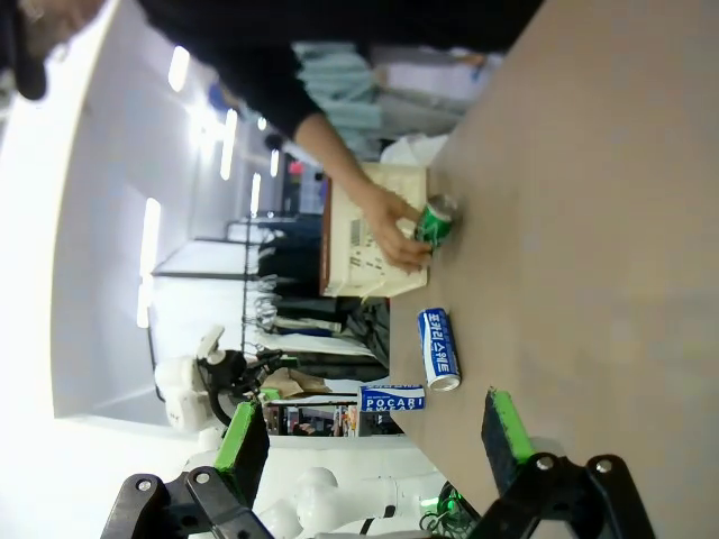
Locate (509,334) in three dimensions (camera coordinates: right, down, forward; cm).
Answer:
(17.7, 6.8, 46.5)

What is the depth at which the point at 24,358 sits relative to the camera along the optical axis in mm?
1692

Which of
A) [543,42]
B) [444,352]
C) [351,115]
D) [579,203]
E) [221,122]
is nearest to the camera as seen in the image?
[579,203]

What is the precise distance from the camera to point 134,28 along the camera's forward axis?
2.443m

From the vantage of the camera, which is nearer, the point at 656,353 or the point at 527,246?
the point at 656,353

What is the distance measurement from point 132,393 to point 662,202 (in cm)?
316.3

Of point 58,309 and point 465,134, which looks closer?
point 465,134

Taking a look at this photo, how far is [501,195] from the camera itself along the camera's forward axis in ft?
1.642

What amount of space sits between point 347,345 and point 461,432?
149.3cm

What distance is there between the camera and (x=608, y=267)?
0.292 m

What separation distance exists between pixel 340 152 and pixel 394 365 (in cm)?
62.6

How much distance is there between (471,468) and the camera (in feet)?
1.768

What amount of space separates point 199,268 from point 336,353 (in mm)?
1025

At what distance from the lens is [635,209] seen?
0.847ft

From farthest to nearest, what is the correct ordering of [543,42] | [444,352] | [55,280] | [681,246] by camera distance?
[55,280] → [444,352] → [543,42] → [681,246]

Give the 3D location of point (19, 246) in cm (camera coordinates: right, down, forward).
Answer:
(-187.2, -16.8, 169.6)

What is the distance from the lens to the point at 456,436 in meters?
0.610

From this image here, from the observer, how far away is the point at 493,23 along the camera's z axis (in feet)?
1.626

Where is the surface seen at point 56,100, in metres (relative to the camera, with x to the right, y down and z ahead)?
(-1.822, -1.057, 1.816)

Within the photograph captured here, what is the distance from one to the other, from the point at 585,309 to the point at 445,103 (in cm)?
164.9

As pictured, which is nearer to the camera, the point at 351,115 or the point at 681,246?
the point at 681,246

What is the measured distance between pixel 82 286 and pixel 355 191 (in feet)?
7.591

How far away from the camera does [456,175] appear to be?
672 mm
